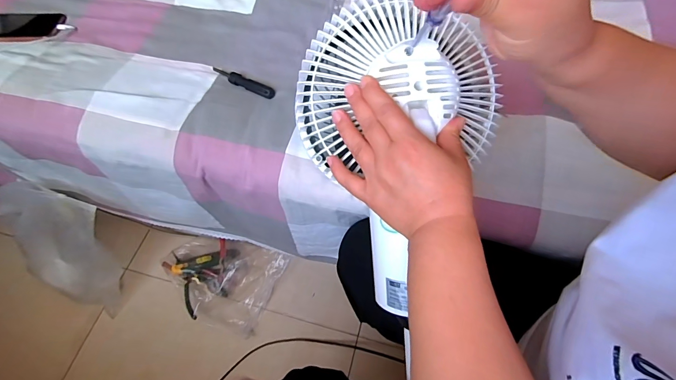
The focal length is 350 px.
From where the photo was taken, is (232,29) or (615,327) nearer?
(615,327)

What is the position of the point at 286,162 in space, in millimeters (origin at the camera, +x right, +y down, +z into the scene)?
(-68, -37, 463)

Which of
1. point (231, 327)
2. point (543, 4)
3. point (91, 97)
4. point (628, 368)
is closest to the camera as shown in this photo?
point (628, 368)

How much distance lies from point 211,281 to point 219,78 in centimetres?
46.1

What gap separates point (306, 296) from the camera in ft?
2.58

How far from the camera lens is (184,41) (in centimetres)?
62.0

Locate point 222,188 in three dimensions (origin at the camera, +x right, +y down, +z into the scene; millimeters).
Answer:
(-170, -1, 510)

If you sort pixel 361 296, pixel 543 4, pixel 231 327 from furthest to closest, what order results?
pixel 231 327 > pixel 361 296 > pixel 543 4

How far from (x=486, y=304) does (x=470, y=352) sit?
3.6 centimetres

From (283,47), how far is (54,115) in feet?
1.21

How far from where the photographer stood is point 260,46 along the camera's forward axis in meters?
0.60

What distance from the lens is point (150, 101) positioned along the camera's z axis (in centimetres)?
52.5

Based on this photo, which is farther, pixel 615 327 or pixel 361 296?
pixel 361 296

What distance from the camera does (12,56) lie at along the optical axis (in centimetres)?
59.8

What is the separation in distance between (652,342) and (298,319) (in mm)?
679

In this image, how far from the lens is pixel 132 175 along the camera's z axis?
0.56 m

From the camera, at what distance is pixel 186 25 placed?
642mm

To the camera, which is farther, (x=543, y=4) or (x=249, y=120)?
(x=249, y=120)

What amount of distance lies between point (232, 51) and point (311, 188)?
311 mm

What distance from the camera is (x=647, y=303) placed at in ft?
0.64

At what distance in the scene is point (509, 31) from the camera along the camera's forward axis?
222 mm

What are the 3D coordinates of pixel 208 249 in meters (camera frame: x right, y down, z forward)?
(-0.305, 0.141, 0.824)

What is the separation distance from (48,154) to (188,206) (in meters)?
0.24
